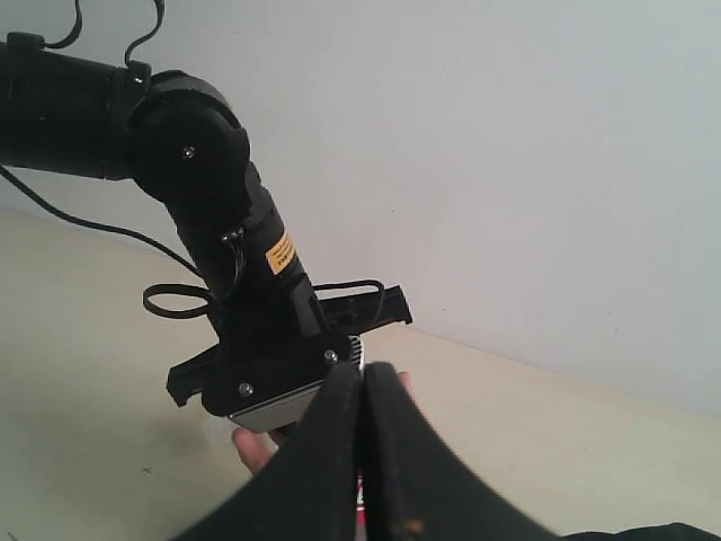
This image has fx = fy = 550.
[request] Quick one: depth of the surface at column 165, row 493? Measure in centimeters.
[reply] From the lens, the surface at column 165, row 493 is about 46.4 centimeters away.
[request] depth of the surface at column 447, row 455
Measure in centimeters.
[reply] The surface at column 447, row 455 lies at roughly 8.1 centimeters from the camera.
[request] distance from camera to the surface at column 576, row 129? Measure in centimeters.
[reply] From the viewpoint of this photo, the surface at column 576, row 129 is 62.6 centimeters away.
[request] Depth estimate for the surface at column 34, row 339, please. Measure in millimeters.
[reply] The distance from the camera to the surface at column 34, row 339 is 633 millimeters.
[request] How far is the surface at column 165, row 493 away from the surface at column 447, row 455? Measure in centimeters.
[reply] The distance of the surface at column 165, row 493 from the surface at column 447, row 455 is about 45.4 centimeters.
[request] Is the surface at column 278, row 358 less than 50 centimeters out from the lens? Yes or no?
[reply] Yes
